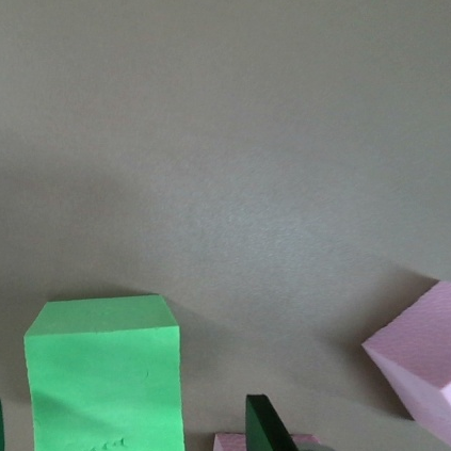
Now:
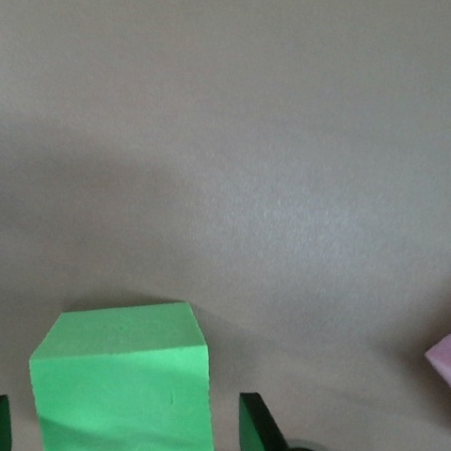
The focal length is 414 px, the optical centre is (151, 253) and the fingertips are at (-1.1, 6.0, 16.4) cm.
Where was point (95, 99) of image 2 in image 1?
[84, 111]
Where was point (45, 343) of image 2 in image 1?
[36, 324]
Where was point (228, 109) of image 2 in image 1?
[201, 126]
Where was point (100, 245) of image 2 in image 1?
[84, 242]
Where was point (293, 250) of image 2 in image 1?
[254, 251]
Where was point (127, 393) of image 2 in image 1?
[109, 366]
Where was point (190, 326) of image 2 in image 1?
[163, 312]
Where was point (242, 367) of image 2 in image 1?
[207, 354]
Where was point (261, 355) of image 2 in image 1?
[224, 344]
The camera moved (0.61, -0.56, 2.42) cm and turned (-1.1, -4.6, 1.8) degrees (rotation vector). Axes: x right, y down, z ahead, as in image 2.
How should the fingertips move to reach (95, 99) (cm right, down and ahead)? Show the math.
Same point in image 1: (84, 111)
Lens distortion: small
With the camera's turn undone = (84, 111) rotated by (1.1, 4.6, -1.8) degrees = (113, 105)
Disparity in x = 113 − 95 = 18 px
Pixels from centre = 113 − 151 = -38 px
Depth = (focal length × move right − pixels from centre × move ahead) ÷ disparity = (414 × 0.61 − (-38) × 2.42) ÷ 18 = (252.54 − (-91.96)) ÷ 18 = 344.5 ÷ 18 = 19.1 cm
Right of the camera = (x − centre x) × depth ÷ focal length = (95 − 151) × 19.1 ÷ 414 = -2.6 cm
Down from the camera = (y − centre y) × depth ÷ focal length = (99 − 253) × 19.1 ÷ 414 = -7.1 cm
Offset = (right, down, depth) − fingertips = (-2.6, -7.1, 19.1) − (-1.1, 6.0, 16.4) = (-1.5, -13.1, 2.7) cm
Would closing now pinch that exact spot? no
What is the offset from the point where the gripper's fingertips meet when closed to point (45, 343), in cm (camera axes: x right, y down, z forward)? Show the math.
Same point in image 1: (36, 324)
Lens distortion: small
With the camera's turn undone = (36, 324) rotated by (1.1, 4.6, -1.8) degrees = (73, 318)
Disparity in x = 73 − 45 = 28 px
Pixels from centre = 73 − 151 = -78 px
Depth = (focal length × move right − pixels from centre × move ahead) ÷ disparity = (414 × 0.61 − (-78) × 2.42) ÷ 28 = (252.54 − (-188.76)) ÷ 28 = 441.3 ÷ 28 = 15.8 cm
Right of the camera = (x − centre x) × depth ÷ focal length = (45 − 151) × 15.8 ÷ 414 = -4.0 cm
Down from the camera = (y − centre y) × depth ÷ focal length = (343 − 253) × 15.8 ÷ 414 = 3.4 cm
Offset = (right, down, depth) − fingertips = (-4.0, 3.4, 15.8) − (-1.1, 6.0, 16.4) = (-2.9, -2.6, -0.6) cm
Would closing now pinch that exact spot? no
